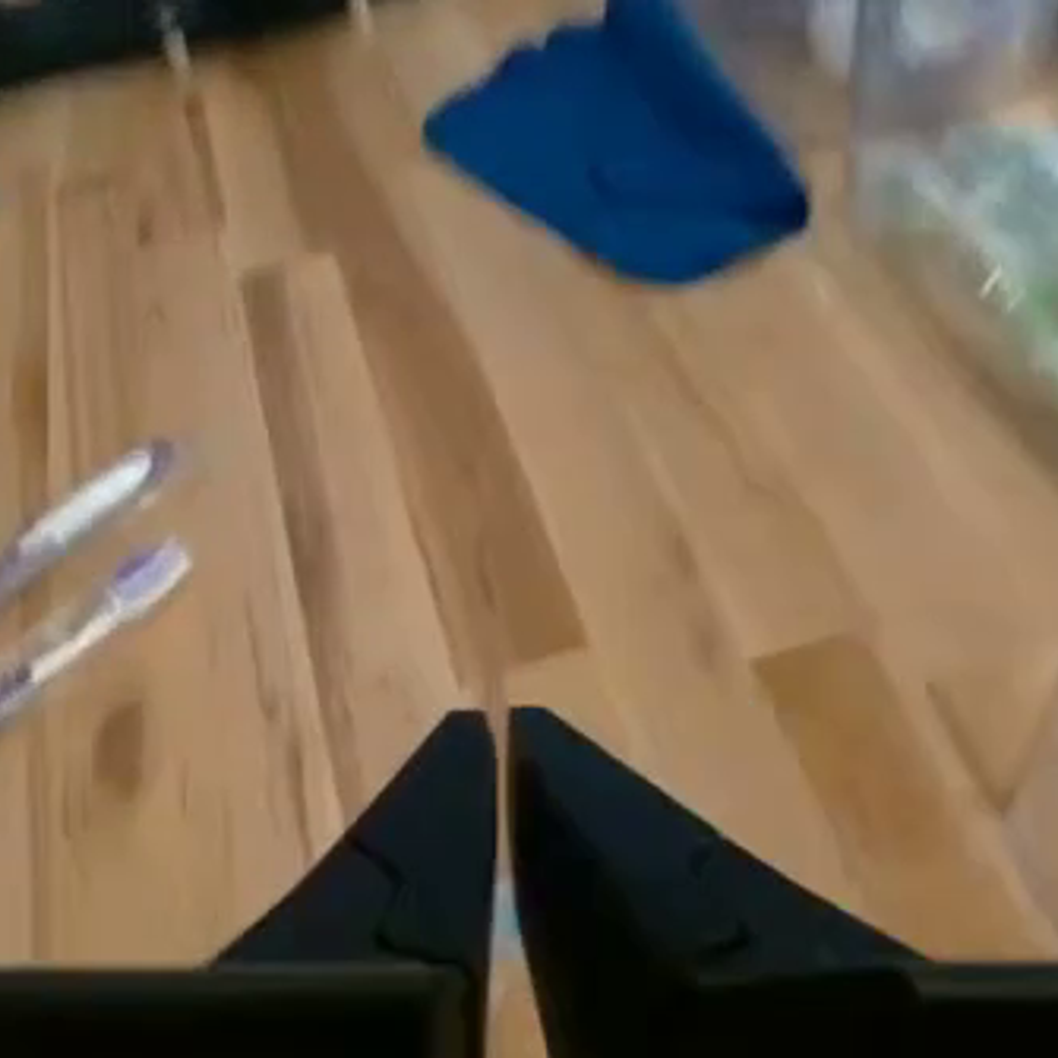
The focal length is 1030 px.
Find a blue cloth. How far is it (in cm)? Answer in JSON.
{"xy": [601, 131], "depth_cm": 47.8}
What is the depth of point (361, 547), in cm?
35.9
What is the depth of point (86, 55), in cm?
57.7
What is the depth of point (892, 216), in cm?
41.2
